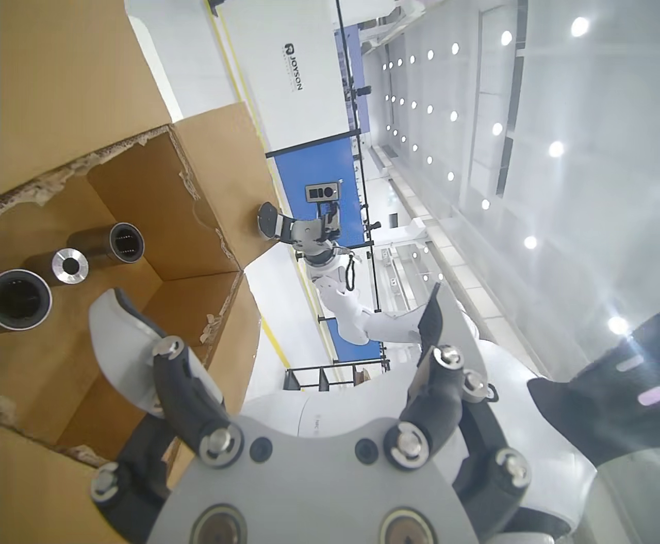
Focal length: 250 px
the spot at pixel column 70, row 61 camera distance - 15 centimetres
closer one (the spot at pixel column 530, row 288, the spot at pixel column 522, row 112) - the spot at pixel column 522, row 112
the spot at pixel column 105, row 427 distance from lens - 25 centimetres
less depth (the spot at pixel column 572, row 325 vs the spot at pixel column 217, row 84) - the spot at pixel column 217, row 84
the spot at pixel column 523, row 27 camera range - 322 centimetres
